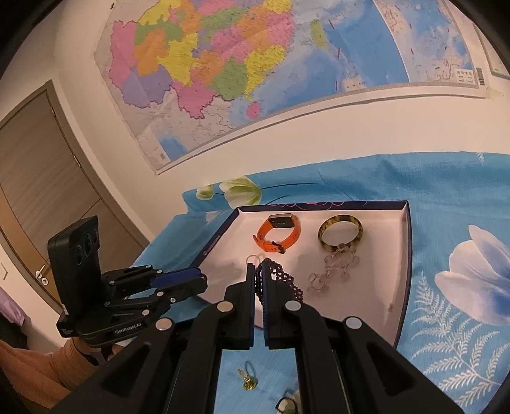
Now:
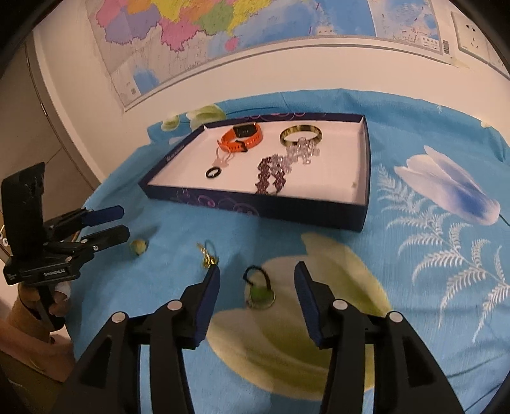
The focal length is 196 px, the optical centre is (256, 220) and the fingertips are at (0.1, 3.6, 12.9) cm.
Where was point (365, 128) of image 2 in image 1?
[408, 215]
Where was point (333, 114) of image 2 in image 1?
[373, 202]
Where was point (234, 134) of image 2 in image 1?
[270, 225]
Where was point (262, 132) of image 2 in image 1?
[299, 225]
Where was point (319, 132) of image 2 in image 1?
[360, 227]
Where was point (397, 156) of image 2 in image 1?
[439, 251]
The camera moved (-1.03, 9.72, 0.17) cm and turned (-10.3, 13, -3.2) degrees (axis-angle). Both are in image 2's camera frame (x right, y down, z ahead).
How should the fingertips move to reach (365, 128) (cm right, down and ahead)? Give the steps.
Same point in image 1: (408, 215)
Lens distortion: too large to triangulate
Depth ≈ 20.0 cm
Right of the camera ≈ 13.8 cm
Down from the camera ≈ -11.7 cm
Offset = (right, down, depth) - fingertips = (13.8, -11.7, 20.0) - (0.1, 3.6, 12.9) = (13.7, -15.3, 7.1) cm
Between the fingers? no
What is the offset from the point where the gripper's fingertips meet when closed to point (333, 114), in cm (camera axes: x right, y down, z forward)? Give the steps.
Same point in image 1: (373, 202)
Lens distortion: too large to triangulate
Depth ≈ 23.9 cm
Right of the camera ≈ 11.2 cm
Down from the camera ≈ -15.5 cm
Offset = (right, down, depth) - fingertips = (11.2, -15.5, 23.9) - (0.1, 3.6, 12.9) = (11.1, -19.1, 11.0) cm
Between the fingers? no
